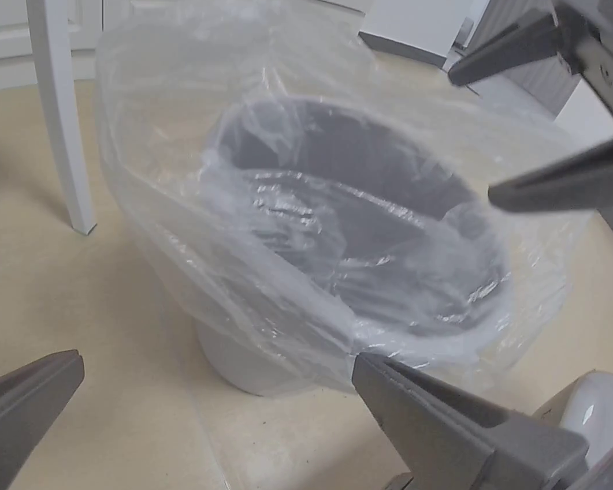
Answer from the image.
| depth reading for pixel 398,44 | 174.5 cm |
| pixel 28,50 camera distance | 38.0 cm |
| pixel 90,408 camera depth | 22.7 cm |
